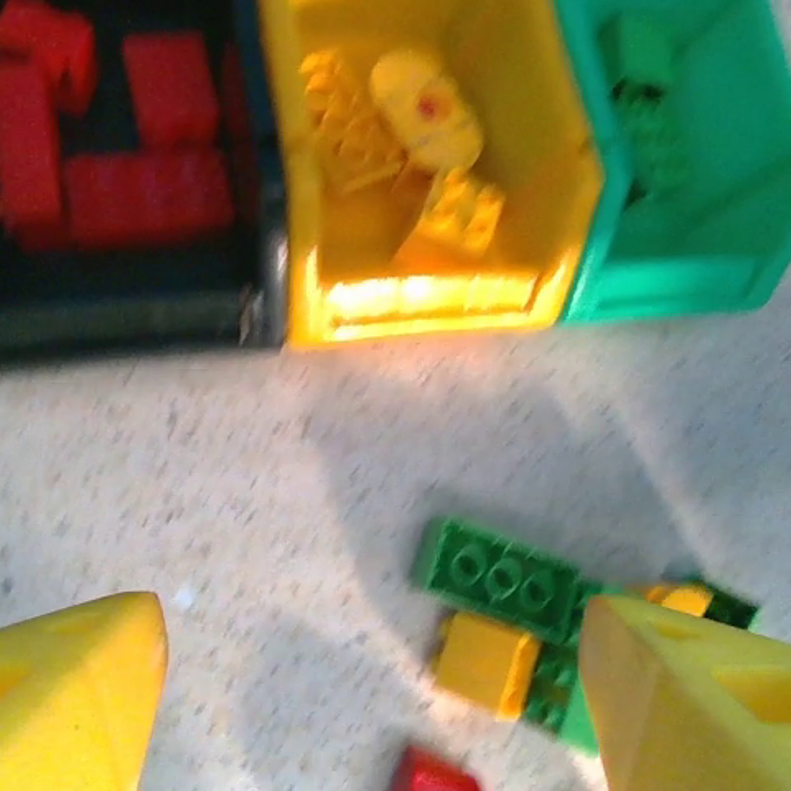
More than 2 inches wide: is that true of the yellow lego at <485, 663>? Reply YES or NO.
NO.
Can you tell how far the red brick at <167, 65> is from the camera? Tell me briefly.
Close to 10.2 inches.
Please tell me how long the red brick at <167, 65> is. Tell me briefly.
1.8 inches or so.
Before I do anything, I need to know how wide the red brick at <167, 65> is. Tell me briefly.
Looks like 1.3 inches.
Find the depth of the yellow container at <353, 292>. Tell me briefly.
About 9.6 inches from the camera.
